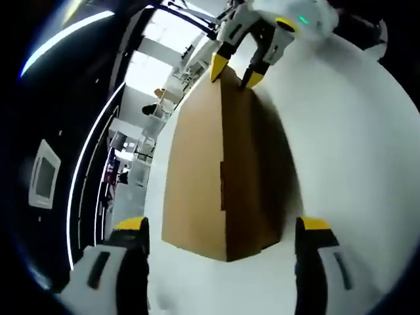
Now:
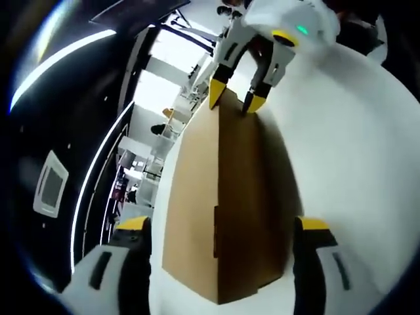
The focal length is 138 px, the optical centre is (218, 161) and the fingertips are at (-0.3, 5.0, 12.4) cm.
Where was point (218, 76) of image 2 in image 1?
[222, 52]
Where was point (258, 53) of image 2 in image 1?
[260, 36]
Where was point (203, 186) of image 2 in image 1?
[207, 156]
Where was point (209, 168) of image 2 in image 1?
[213, 139]
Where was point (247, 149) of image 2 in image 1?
[245, 120]
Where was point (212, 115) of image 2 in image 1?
[214, 87]
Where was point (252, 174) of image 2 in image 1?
[251, 143]
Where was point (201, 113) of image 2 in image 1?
[200, 87]
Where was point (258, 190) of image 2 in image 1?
[257, 158]
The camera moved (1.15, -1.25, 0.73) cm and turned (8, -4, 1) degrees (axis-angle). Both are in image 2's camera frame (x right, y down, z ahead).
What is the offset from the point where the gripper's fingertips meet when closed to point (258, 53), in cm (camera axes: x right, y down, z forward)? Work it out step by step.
Same point in image 1: (260, 36)
Lens distortion: too large to triangulate
Estimated depth ≈ 15.4 cm
Right of the camera ≈ 6.1 cm
Down from the camera ≈ -16.2 cm
From the fingertips = (right, down, depth) - fingertips = (6.1, -16.2, 15.4) - (-0.3, 5.0, 12.4) = (6.4, -21.2, 3.0) cm
If I closed now, would that point be between the fingertips? no
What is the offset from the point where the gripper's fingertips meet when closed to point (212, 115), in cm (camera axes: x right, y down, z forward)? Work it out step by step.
Same point in image 1: (214, 87)
Lens distortion: too large to triangulate
Estimated depth ≈ 18.8 cm
Right of the camera ≈ -0.8 cm
Down from the camera ≈ -6.5 cm
From the fingertips = (right, down, depth) - fingertips = (-0.8, -6.5, 18.8) - (-0.3, 5.0, 12.4) = (-0.5, -11.5, 6.4) cm
If I closed now, would that point be between the fingertips? no
